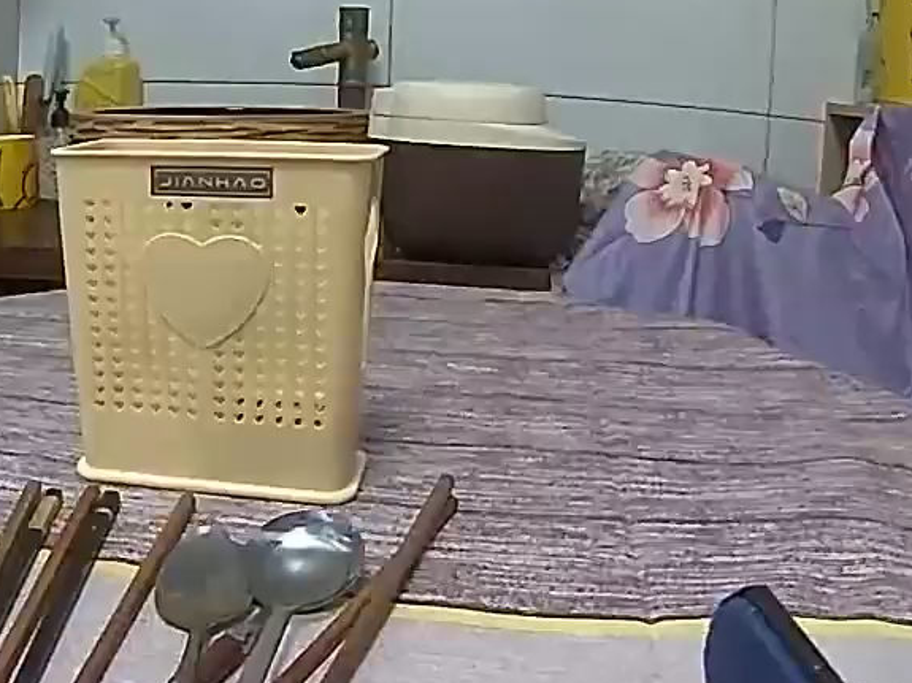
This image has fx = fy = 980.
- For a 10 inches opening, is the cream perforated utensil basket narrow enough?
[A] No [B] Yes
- [B]
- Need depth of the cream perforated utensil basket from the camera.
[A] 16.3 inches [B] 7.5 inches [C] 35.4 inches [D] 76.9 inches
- [A]
